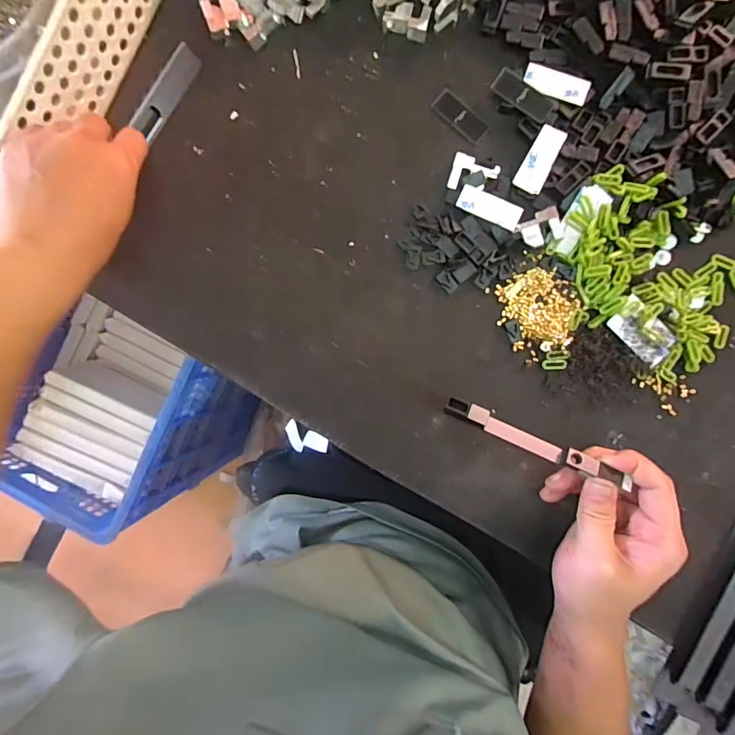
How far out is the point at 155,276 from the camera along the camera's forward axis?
0.386 metres

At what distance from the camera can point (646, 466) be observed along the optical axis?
0.999 ft

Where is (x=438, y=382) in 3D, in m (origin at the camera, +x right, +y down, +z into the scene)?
(0.061, 0.013, 0.373)

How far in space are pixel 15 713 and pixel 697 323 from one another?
482 mm

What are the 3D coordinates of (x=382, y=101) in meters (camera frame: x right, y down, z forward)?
(0.012, -0.225, 0.369)

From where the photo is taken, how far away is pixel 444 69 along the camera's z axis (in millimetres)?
366

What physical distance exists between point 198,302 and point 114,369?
20.86 inches

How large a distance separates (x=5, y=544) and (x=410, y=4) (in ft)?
4.722

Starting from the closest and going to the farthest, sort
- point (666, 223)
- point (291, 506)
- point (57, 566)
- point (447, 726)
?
1. point (447, 726)
2. point (666, 223)
3. point (291, 506)
4. point (57, 566)

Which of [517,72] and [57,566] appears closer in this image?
[517,72]

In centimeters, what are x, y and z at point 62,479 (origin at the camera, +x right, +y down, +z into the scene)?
(-49.3, 18.1, 70.6)

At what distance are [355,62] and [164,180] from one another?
0.193 meters

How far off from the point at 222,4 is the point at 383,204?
20.8 centimetres

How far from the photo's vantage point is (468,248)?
1.187 feet

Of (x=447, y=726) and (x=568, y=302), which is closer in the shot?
(x=447, y=726)

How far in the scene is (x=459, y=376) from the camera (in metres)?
0.371

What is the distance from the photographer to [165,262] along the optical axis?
38.7 cm

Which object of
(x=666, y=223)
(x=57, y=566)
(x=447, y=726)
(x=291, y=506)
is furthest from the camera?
(x=57, y=566)

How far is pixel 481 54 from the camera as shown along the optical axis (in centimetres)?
36.2

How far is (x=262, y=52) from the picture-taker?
0.376 meters

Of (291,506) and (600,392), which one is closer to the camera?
(600,392)

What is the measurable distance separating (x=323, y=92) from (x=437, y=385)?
0.881ft

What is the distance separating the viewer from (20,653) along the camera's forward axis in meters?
0.225
